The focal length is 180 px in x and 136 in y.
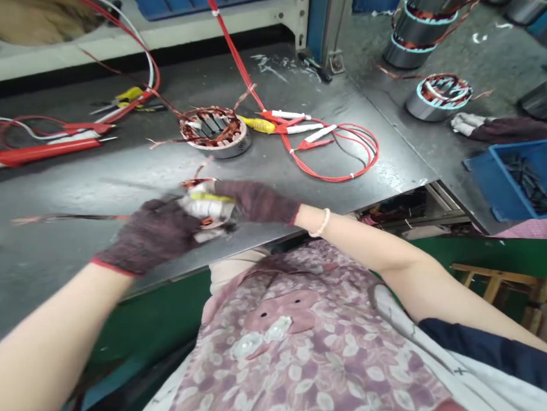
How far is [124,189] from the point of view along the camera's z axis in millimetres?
430

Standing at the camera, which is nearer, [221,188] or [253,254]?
[221,188]

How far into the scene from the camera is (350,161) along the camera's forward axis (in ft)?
1.197

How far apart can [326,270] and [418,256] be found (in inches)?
8.19

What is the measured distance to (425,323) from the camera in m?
0.146

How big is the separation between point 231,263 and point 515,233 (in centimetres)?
84.0

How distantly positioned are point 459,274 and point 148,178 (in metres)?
1.451

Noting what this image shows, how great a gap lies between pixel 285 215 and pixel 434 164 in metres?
0.375

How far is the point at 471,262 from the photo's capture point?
898 mm

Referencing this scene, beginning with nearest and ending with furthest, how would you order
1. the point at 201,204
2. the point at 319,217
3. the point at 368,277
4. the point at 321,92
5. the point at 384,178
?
the point at 201,204 → the point at 319,217 → the point at 368,277 → the point at 384,178 → the point at 321,92

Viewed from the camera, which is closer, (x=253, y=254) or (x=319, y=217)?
(x=319, y=217)

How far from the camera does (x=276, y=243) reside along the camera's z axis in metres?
0.960

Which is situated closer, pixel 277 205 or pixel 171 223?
pixel 277 205

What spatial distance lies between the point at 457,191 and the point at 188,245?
0.527 meters

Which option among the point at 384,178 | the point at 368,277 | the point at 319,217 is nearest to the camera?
the point at 319,217

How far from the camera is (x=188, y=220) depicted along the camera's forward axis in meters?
0.288

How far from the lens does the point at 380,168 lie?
1.170ft

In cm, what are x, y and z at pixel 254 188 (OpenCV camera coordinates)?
(-2.3, -2.9, 25.0)

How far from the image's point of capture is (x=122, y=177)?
1.443ft

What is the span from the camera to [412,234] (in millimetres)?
565

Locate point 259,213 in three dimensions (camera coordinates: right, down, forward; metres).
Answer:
(-0.016, 0.013, 0.246)

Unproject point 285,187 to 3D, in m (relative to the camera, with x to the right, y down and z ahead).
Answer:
(0.027, -0.049, 0.375)

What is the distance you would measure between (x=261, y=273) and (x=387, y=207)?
2.414ft
